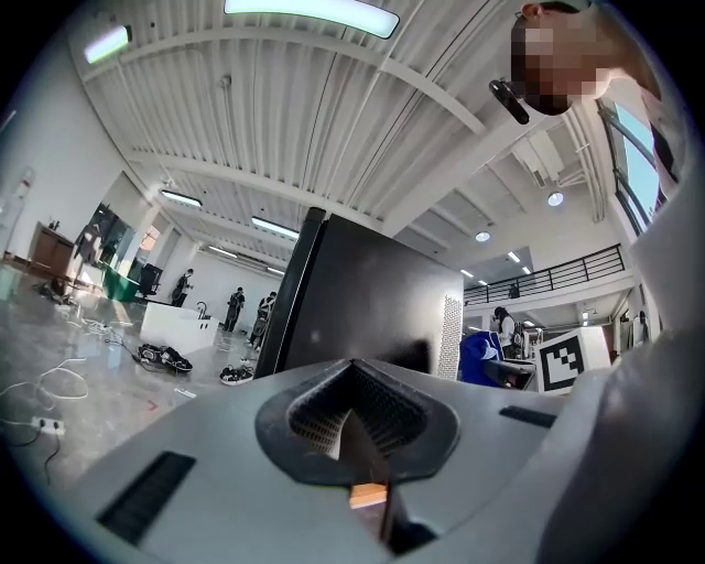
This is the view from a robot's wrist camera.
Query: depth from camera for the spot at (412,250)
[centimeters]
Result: 34.4 centimeters
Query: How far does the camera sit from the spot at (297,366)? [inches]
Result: 8.5 inches
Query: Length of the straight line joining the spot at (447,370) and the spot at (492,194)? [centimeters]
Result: 426.2 centimeters
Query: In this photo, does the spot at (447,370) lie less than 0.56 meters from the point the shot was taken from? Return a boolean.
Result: true
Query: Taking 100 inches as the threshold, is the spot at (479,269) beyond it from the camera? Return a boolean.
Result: true
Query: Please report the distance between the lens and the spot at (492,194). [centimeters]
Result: 271.9 centimeters
